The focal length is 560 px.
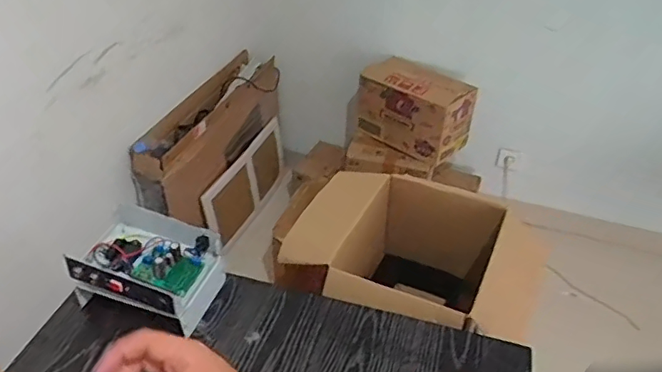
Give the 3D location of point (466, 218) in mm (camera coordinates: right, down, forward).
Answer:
(311, 74, 1272)

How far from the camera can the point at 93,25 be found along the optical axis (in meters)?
1.984

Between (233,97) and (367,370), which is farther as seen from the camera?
(233,97)

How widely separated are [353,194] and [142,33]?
3.072ft

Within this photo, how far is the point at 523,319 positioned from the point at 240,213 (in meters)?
1.161

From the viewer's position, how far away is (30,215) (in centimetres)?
132.7

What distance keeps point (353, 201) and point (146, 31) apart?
92.3 centimetres

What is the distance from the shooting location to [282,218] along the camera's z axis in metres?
1.832

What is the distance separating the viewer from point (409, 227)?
1336 mm

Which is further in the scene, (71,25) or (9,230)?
(71,25)

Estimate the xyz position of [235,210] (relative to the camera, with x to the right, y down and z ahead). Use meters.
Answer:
(-0.359, 0.092, 2.084)

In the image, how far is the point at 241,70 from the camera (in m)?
2.225

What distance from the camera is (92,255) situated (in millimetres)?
935

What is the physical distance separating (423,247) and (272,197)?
99.0cm

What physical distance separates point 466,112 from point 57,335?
1437 millimetres

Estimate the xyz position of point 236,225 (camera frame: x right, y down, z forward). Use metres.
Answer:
(-0.360, 0.151, 2.117)

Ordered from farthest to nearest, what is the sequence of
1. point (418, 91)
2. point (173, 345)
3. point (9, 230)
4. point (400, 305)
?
point (418, 91)
point (9, 230)
point (400, 305)
point (173, 345)

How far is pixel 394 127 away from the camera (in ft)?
6.554

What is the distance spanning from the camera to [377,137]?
2066 millimetres

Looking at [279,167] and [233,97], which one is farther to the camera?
[279,167]

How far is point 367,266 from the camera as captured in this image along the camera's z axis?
56.66 inches

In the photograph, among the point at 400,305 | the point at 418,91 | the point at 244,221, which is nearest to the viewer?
the point at 400,305

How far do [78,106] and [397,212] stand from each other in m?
1.032
